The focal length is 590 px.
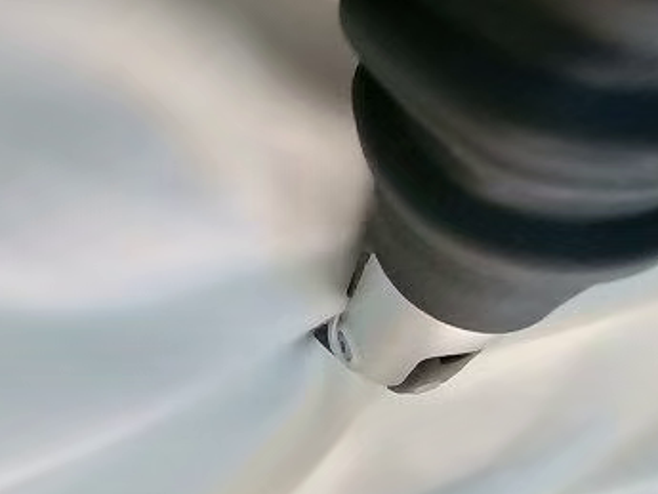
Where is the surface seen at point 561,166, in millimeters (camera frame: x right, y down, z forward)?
(27, -9, 74)

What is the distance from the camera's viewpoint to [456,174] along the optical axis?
9.0 cm

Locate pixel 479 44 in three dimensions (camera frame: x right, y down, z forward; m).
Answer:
(0.016, -0.021, 0.068)

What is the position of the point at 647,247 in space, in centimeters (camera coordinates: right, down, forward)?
(5.0, 0.0, 10.2)

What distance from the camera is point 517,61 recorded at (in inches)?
2.65

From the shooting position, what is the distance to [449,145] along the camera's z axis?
0.084 metres

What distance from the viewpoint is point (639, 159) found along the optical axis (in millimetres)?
75

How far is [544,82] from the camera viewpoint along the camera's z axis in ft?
0.221

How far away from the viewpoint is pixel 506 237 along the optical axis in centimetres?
9.6

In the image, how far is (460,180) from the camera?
9.0cm

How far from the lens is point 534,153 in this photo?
0.073 meters

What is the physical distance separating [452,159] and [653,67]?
29 mm

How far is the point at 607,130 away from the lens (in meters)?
0.070
